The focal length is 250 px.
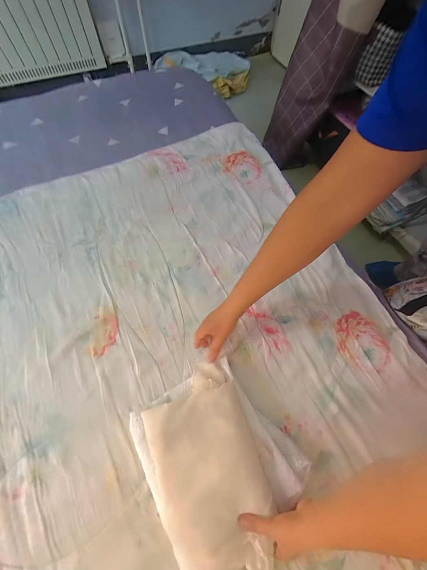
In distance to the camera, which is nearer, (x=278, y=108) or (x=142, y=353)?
(x=142, y=353)

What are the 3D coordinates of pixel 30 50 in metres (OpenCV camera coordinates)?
(-0.993, -1.287, 1.294)

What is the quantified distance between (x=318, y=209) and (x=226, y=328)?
0.254 metres

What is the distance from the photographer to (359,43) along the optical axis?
917mm

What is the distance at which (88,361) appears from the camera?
0.554 metres

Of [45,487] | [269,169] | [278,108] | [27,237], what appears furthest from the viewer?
[278,108]

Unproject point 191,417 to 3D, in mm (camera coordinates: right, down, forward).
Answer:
(-38, 228, 460)

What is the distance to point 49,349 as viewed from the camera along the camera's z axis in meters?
0.560

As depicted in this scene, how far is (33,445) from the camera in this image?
500 millimetres

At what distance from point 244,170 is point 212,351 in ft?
1.922

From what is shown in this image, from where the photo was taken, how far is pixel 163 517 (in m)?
0.423

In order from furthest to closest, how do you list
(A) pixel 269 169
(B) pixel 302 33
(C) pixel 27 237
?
1. (B) pixel 302 33
2. (A) pixel 269 169
3. (C) pixel 27 237

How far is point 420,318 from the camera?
1.835ft

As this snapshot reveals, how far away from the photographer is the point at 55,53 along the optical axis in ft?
4.399

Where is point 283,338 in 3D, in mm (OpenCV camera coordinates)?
(164, 119, 582)

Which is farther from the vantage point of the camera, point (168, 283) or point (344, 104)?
point (344, 104)

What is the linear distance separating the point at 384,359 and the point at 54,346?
0.735 meters

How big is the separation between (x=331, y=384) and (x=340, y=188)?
430mm

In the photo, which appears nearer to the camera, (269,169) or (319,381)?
(319,381)

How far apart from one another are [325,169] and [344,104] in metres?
1.314

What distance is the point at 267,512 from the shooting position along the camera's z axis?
42.1 cm

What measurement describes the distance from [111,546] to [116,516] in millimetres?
36

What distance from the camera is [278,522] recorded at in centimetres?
40.2
